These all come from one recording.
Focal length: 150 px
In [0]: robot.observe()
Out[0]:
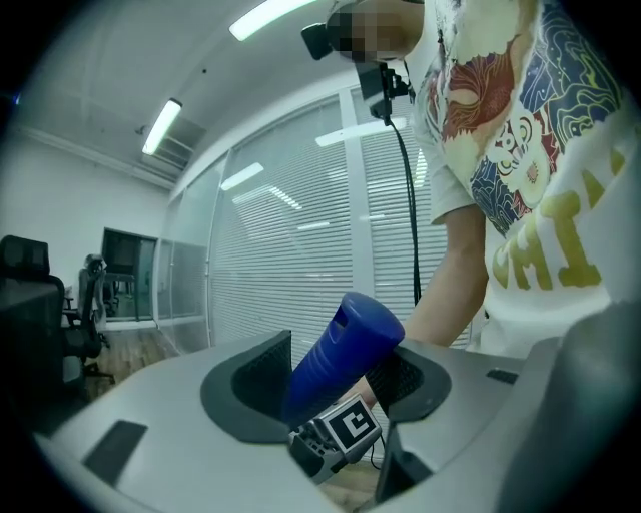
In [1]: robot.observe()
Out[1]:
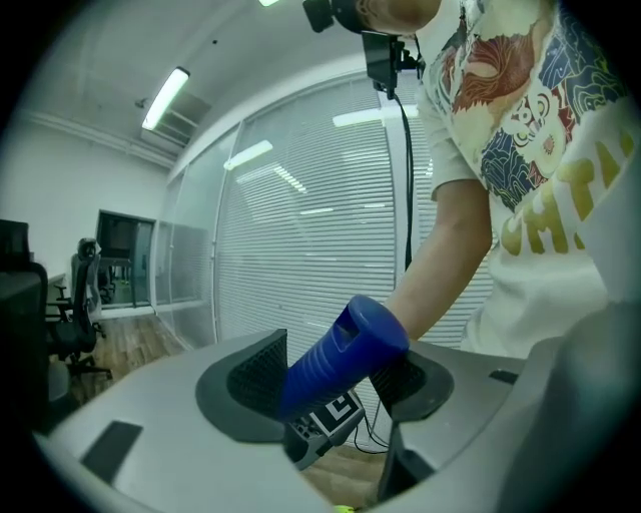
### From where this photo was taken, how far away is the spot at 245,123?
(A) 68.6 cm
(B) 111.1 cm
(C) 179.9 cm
B

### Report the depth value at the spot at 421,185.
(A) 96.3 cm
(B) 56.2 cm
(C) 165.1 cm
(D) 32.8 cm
B

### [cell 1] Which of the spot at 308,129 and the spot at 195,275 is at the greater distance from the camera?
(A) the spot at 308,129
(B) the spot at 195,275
B

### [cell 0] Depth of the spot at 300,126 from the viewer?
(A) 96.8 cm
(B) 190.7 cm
A

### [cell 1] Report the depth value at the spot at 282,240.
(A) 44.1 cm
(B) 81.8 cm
B

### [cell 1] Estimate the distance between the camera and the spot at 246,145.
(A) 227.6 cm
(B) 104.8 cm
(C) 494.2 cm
B

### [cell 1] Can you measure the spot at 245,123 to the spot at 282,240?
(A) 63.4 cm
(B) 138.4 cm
B

